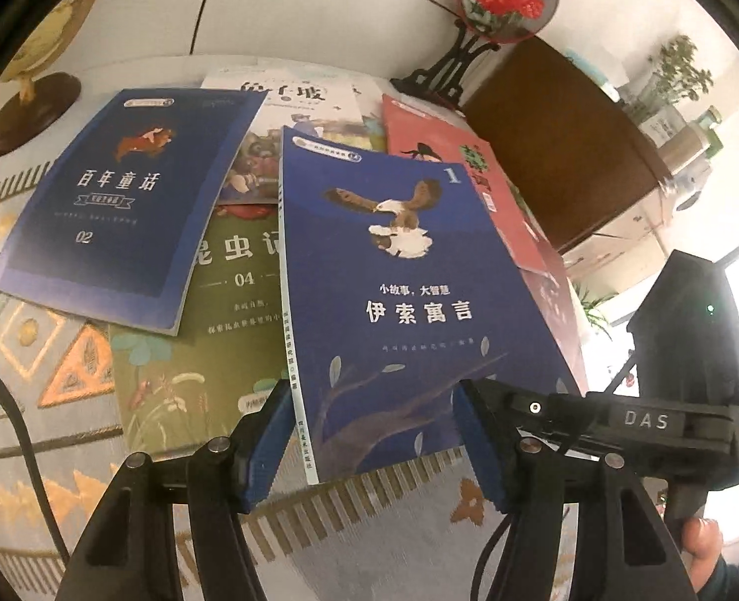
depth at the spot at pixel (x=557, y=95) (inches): 13.8
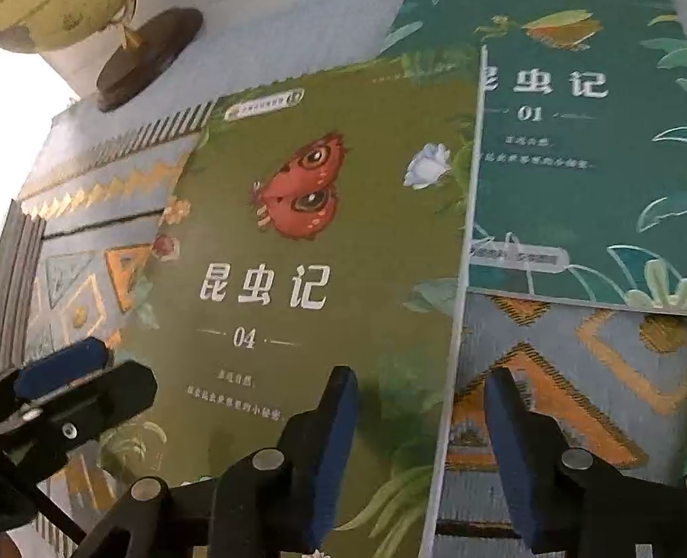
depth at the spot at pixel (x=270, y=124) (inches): 8.1
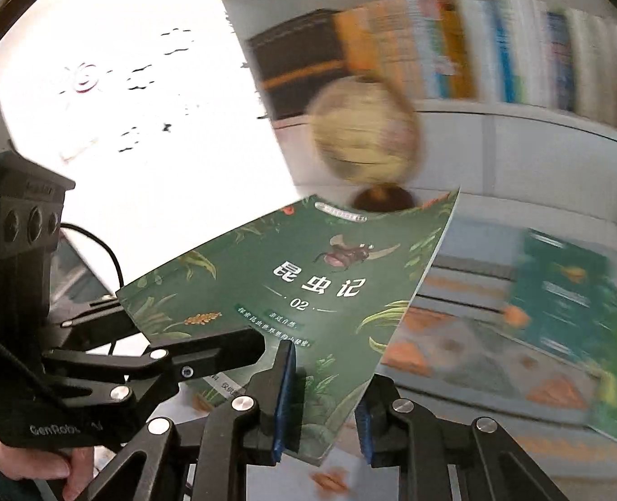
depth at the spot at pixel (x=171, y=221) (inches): 61.8
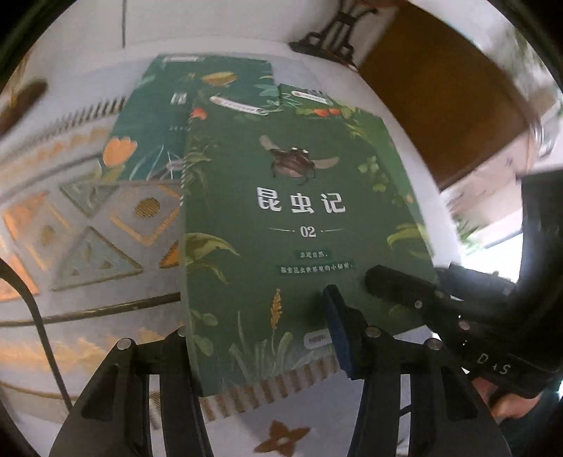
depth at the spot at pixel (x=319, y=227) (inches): 5.5
